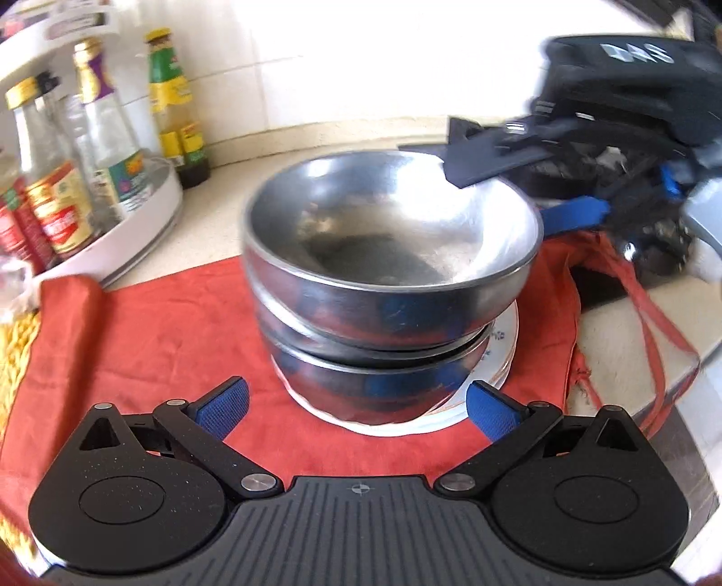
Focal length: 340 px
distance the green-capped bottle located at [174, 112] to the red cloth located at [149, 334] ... 34.7 centimeters
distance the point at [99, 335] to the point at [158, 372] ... 10.3 centimeters
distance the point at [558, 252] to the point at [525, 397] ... 15.0 centimeters
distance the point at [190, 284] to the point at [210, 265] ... 3.0 centimeters
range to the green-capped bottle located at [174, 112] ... 38.6 centimeters
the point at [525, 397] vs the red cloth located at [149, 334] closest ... the point at [525, 397]
